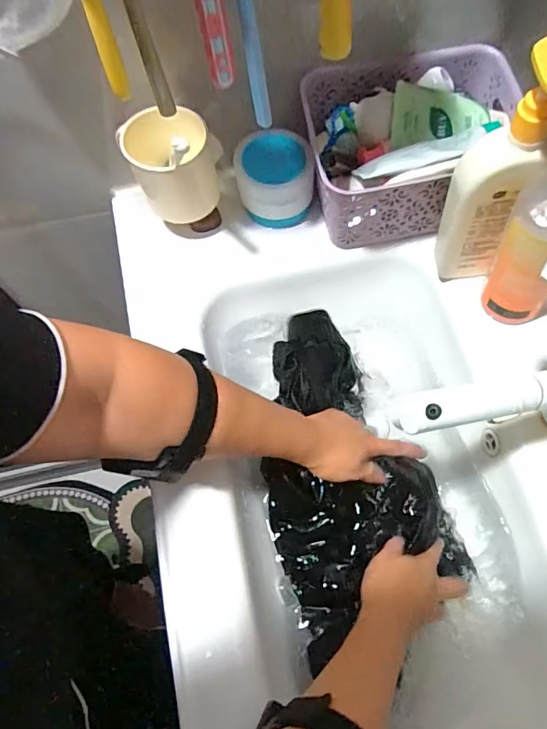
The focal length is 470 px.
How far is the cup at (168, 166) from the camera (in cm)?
49.3
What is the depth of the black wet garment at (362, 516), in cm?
51.2
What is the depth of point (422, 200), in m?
0.48
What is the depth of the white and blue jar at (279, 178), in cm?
54.7
